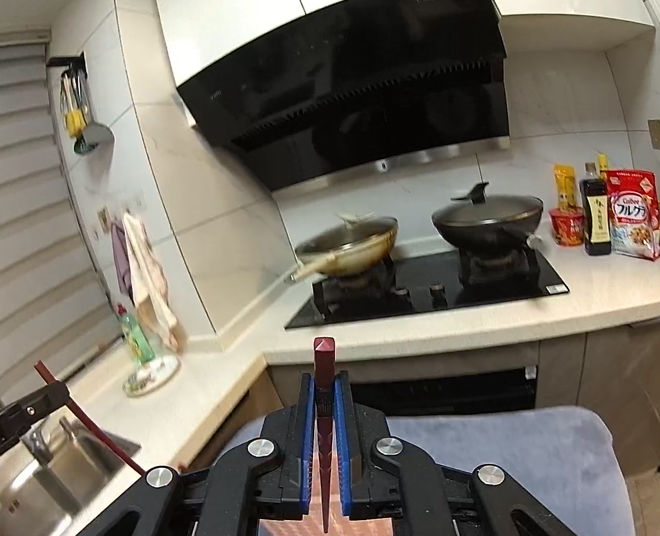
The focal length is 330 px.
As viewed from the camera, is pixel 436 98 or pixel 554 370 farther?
pixel 436 98

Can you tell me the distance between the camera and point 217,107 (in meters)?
0.864

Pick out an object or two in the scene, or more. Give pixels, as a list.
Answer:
- pink basket (328, 532)
- grey-blue towel (509, 465)

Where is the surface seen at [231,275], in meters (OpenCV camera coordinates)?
(-0.309, 0.021, 0.998)

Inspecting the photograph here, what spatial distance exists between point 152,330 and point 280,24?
3.176 feet

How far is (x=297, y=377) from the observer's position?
0.838 m

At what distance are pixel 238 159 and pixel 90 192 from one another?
546 mm

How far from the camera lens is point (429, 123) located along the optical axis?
93.5 cm

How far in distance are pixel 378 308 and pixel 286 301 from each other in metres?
0.390

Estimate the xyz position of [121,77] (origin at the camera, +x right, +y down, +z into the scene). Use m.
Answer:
(-0.583, -0.567, 0.680)

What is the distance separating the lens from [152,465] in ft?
1.573

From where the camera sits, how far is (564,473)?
30.1cm

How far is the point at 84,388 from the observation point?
2.668 ft

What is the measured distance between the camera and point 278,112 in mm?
864

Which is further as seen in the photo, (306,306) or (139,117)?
(306,306)

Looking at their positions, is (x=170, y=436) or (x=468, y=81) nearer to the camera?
(x=170, y=436)

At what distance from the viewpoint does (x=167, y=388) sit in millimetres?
766

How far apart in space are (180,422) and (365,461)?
0.691m
